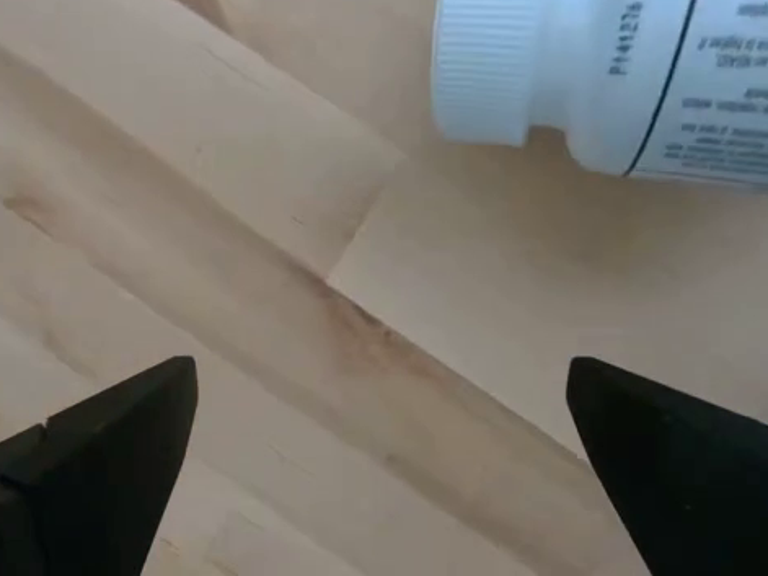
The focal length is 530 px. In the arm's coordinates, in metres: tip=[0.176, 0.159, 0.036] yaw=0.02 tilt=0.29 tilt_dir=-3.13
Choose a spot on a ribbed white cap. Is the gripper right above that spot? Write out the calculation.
Ribbed white cap: pixel (489, 18)
Spot straight below the gripper: (424, 291)
Error right in the picture ~ 0.013 m
Error up in the picture ~ 0.066 m
Picture right, in the arm's axes = (cos(yaw), sin(yaw)) = (cos(0.02), sin(0.02)) = (1.000, 0.020)
Picture up, in the arm's axes = (-sin(yaw), cos(yaw)) = (-0.020, 1.000)
Move = error right * picture right + error up * picture up = 0.013 * (1.000, 0.020) + 0.066 * (-0.020, 1.000) = (0.012, 0.066) m
Goal = tip + move = (0.176, 0.159) + (0.012, 0.066) = (0.188, 0.225) m
Distance to move = sqrt(0.012**2 + 0.066**2) = 0.067 m
Lined up (within 0.02 m)? 0.067 >= 0.02, so no
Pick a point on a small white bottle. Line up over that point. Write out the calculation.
Small white bottle: pixel (695, 84)
Spot straight below the gripper: (424, 291)
Error right in the picture ~ 0.044 m
Error up in the picture ~ 0.056 m
Picture right, in the arm's axes = (cos(yaw), sin(yaw)) = (cos(0.02), sin(0.02)) = (1.000, 0.020)
Picture up, in the arm's axes = (-sin(yaw), cos(yaw)) = (-0.020, 1.000)
Move = error right * picture right + error up * picture up = 0.044 * (1.000, 0.020) + 0.056 * (-0.020, 1.000) = (0.043, 0.057) m
Goal = tip + move = (0.176, 0.159) + (0.043, 0.057) = (0.219, 0.216) m
Distance to move = sqrt(0.043**2 + 0.057**2) = 0.071 m
Already lined up (within 0.02 m)? 0.071 >= 0.02, so no
